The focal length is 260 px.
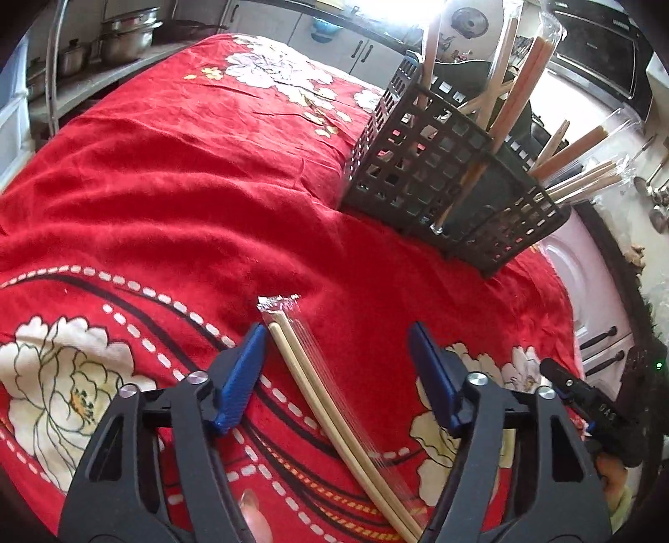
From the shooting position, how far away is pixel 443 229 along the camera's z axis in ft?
0.644

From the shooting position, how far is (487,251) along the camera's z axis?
20.6cm

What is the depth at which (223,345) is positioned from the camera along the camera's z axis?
0.100 m

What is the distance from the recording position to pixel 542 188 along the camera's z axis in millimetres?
139

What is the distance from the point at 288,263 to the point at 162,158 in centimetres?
11.1

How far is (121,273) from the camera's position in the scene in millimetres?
91

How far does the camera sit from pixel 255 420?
0.088 metres

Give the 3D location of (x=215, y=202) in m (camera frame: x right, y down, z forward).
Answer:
(-0.065, -0.035, 0.130)

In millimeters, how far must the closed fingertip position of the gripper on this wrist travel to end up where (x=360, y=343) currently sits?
15

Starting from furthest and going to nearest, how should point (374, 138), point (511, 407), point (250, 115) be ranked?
point (250, 115)
point (374, 138)
point (511, 407)

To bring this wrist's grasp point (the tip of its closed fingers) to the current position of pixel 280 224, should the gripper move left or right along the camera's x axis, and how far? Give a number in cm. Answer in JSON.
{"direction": "left", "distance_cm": 3.0}

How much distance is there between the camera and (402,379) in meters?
0.126

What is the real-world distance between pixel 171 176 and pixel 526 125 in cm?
28.6

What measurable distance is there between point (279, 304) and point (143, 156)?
0.441 ft

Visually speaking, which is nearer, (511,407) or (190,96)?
(511,407)

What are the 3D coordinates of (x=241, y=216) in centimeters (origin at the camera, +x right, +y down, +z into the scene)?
(-5.1, -2.7, 13.3)

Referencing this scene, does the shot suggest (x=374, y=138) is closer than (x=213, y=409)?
No

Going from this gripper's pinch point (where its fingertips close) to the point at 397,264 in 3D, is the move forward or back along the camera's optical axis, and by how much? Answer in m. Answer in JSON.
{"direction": "forward", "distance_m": 0.038}

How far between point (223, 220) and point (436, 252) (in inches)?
6.41

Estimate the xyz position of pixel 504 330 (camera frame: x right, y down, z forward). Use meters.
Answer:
(0.156, 0.059, 0.194)

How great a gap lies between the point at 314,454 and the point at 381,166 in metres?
0.164

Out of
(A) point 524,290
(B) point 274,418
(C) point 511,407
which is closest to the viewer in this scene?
(C) point 511,407

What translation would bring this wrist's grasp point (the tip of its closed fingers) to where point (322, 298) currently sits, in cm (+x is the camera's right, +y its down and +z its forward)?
(-0.6, -1.8, 0.3)

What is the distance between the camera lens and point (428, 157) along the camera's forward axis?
14.5 cm

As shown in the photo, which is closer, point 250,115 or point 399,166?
point 399,166

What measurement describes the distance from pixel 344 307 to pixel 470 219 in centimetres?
12.6

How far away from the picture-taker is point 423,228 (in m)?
0.193
